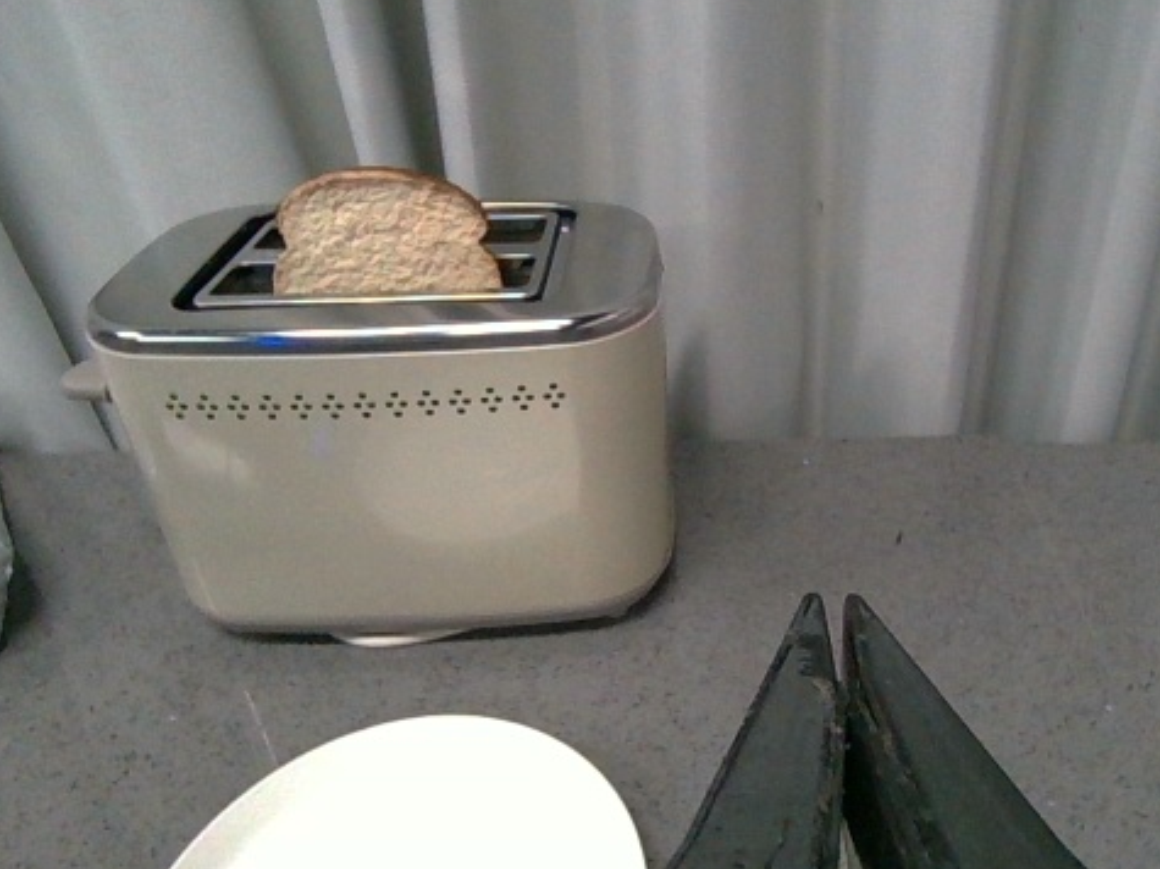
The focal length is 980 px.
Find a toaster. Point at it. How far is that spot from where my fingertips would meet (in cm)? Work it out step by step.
Where the fingertips would meet: pixel (803, 621), depth ≈ 10.0 cm
Toaster: pixel (374, 469), depth ≈ 43.3 cm
Forward = object depth − fingertip depth = 43.3 − 10.0 = 33.3 cm
Right of the fingertips ≈ -16.5 cm
Down from the fingertips ≈ 0.7 cm
Distance = √(forward² + right² + down²) = √(33.3² + (-16.5)² + 0.7²) = 37.2 cm
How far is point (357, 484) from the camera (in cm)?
43.7
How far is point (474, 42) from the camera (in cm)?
55.2
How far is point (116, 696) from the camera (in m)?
0.47
